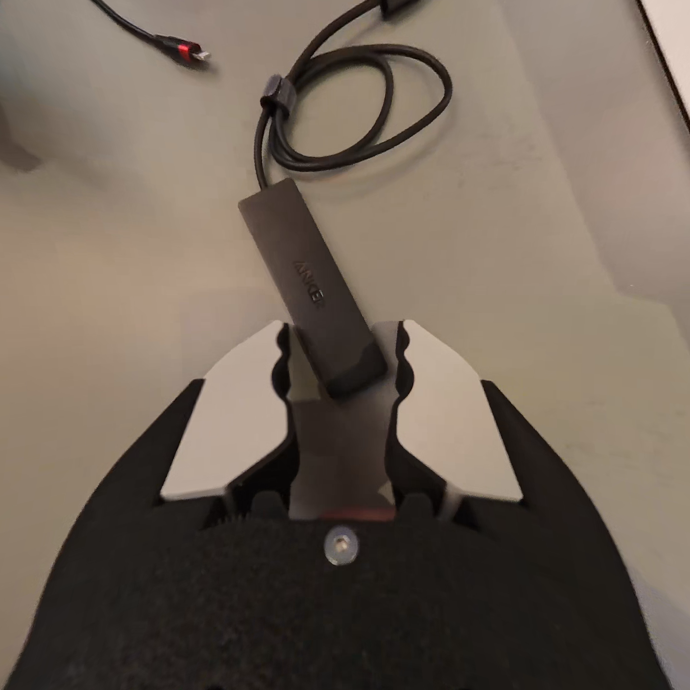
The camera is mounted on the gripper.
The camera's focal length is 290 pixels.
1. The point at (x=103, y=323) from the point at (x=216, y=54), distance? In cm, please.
approx 16.0 centimeters
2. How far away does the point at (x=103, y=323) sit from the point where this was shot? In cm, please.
Approximately 15.1 centimeters.
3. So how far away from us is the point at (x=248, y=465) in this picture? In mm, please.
Looks like 66 millimeters.
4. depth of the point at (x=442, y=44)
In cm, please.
It's 15.7 centimeters away.
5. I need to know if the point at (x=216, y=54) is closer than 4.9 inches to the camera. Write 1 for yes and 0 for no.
0
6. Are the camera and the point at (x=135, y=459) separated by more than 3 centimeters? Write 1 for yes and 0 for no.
1
